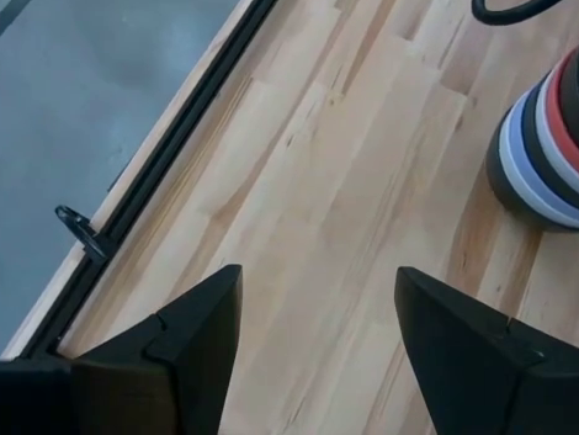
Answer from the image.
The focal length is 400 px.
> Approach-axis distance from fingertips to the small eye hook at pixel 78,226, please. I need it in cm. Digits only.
27.5
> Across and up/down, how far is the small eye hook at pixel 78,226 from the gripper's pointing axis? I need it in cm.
left by 22.4, then down by 9.0
